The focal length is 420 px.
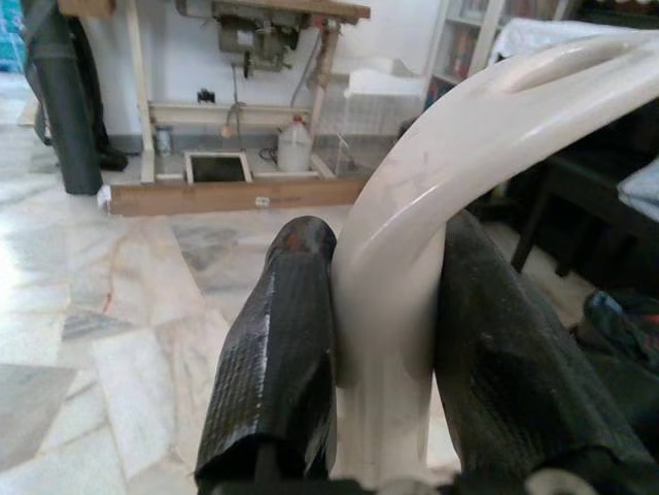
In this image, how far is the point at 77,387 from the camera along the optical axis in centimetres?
86.5

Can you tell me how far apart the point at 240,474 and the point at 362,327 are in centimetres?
3.0

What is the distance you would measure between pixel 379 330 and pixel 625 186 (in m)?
1.100

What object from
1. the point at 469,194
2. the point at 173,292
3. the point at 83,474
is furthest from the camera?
the point at 173,292

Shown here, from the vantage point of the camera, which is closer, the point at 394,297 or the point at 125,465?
the point at 394,297

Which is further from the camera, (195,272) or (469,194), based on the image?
(195,272)

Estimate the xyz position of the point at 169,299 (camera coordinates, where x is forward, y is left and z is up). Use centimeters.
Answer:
(111.7, 43.1, -16.5)

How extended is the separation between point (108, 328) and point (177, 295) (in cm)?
18.9

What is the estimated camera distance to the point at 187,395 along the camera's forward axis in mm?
880

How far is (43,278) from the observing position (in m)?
1.126

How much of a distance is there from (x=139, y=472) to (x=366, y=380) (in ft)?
2.781

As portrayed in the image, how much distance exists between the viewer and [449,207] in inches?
2.37

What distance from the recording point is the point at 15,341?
37.04 inches

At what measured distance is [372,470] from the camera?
92 millimetres

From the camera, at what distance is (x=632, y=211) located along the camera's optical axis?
3.236 ft

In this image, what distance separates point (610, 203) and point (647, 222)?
0.099 m

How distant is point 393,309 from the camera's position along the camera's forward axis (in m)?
0.067

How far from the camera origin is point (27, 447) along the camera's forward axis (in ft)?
2.491

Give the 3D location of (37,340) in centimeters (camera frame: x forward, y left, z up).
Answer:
(95.0, 66.9, -23.6)

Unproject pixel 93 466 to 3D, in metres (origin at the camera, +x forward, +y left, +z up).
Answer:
(0.743, 0.423, -0.410)

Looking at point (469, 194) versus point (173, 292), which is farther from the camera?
point (173, 292)

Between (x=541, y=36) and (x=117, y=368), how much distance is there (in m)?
1.459

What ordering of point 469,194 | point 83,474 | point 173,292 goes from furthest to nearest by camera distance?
point 173,292, point 83,474, point 469,194
